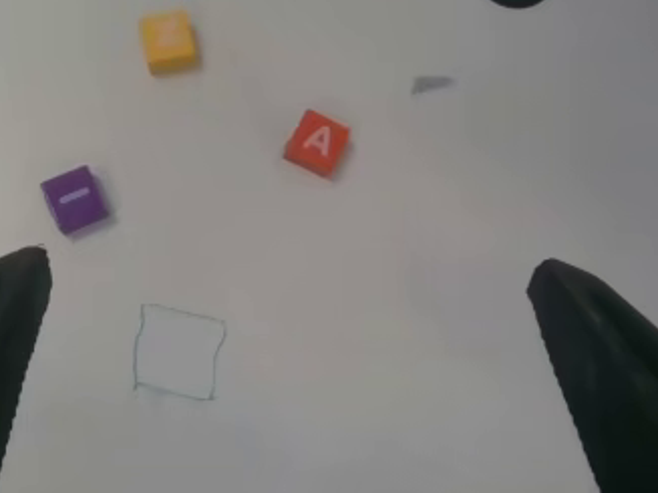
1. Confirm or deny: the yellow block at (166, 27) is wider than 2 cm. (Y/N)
Y
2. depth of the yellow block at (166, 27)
393 mm
